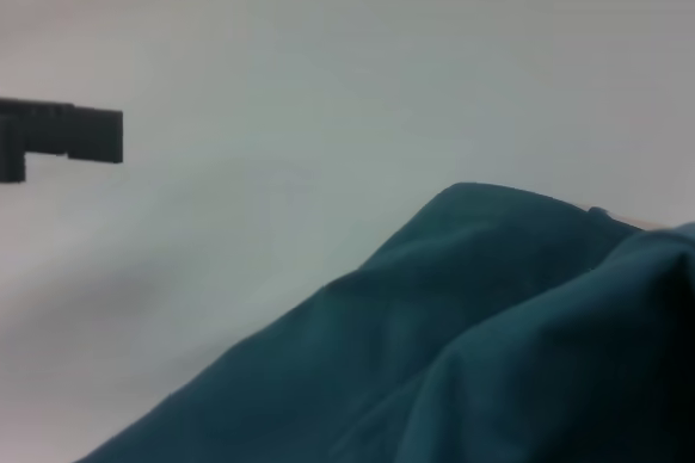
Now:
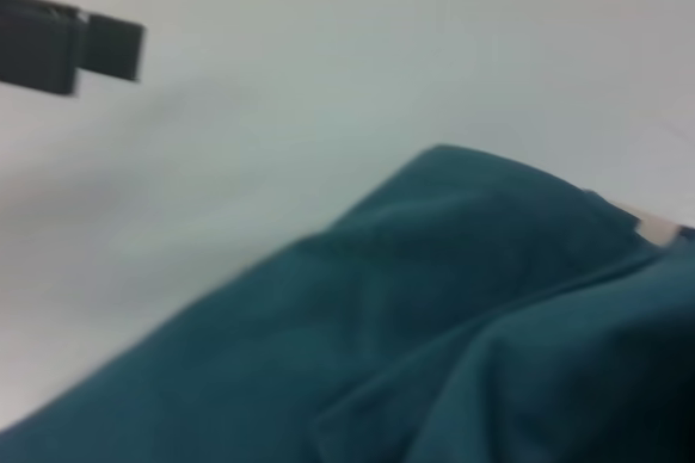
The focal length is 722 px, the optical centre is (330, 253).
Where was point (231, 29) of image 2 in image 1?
[264, 111]
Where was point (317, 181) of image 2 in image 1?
[349, 233]
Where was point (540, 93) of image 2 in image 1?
[551, 127]
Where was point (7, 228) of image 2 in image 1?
[87, 306]
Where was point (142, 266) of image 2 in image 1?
[202, 325]
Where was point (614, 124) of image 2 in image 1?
[624, 145]
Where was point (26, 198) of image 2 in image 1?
[101, 279]
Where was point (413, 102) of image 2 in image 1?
[432, 151]
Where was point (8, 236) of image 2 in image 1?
[88, 313]
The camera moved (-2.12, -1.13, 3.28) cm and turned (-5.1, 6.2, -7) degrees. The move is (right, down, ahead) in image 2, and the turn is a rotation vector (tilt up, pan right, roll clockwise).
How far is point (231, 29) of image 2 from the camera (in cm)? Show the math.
In image 1: (264, 111)
Lens distortion: small
Without the rotation = (264, 111) rotated by (5.1, -6.2, 7) degrees = (204, 28)
Shift in x = 204 - 231 = -27 px
Pixels from centre = 204 - 330 = -126 px
Depth = (focal length * move right - pixels from centre * move ahead) / shift = (722 * (-2.12) - (-126) * 3.28) / (-27) = (-1530.64 - (-413.28)) / (-27) = -1117.36 / (-27) = 41.4 cm
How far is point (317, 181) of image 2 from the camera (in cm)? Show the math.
In image 1: (349, 233)
Lens distortion: small
Without the rotation = (349, 233) rotated by (5.1, -6.2, 7) degrees = (277, 166)
Shift in x = 277 - 317 = -40 px
Pixels from centre = 277 - 330 = -53 px
Depth = (focal length * move right - pixels from centre * move ahead) / shift = (722 * (-2.12) - (-53) * 3.28) / (-40) = (-1530.64 - (-173.84)) / (-40) = -1356.8 / (-40) = 33.9 cm
